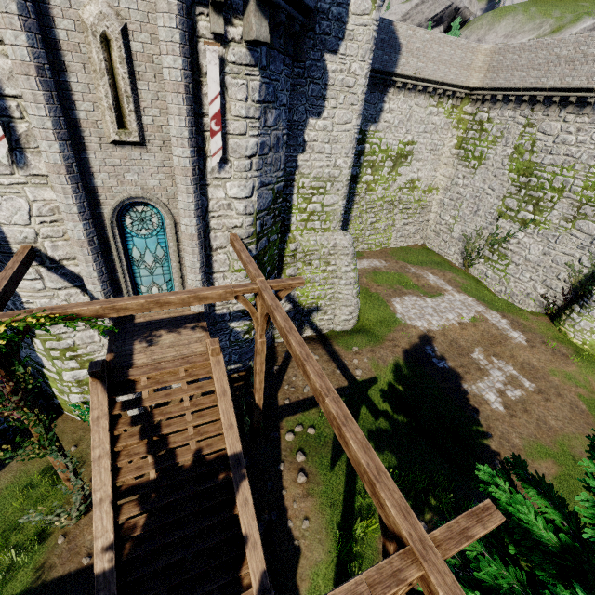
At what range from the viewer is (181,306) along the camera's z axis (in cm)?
716

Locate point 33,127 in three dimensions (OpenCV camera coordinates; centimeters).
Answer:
(-606, -390, 684)

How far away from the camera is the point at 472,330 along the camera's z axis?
63.7ft

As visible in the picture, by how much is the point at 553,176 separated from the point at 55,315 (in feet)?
90.1

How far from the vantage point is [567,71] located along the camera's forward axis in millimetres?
18219

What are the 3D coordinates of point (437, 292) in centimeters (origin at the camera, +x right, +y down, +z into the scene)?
(1060, -39, 2255)

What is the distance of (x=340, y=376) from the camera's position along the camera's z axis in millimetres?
14703

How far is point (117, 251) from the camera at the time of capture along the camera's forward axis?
921 cm

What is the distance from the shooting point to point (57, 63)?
263 inches

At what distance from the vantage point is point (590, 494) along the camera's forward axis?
11891 mm

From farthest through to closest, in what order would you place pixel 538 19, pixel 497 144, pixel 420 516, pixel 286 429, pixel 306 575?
pixel 538 19 > pixel 497 144 > pixel 286 429 > pixel 420 516 > pixel 306 575

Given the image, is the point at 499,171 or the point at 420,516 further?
the point at 499,171

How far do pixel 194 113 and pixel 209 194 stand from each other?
2206 millimetres

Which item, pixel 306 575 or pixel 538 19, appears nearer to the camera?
pixel 306 575

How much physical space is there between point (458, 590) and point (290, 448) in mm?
8640

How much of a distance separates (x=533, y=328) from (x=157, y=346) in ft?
73.9

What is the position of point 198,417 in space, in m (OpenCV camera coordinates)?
(-2.73, 3.32, 8.20)

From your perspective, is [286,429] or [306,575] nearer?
[306,575]

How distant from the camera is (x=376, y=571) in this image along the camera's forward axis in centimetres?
317

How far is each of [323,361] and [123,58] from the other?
44.0 ft

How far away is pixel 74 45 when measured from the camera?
6.64 meters

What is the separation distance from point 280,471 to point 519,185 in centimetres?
2506

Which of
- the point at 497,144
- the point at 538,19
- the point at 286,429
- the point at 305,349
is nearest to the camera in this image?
the point at 305,349
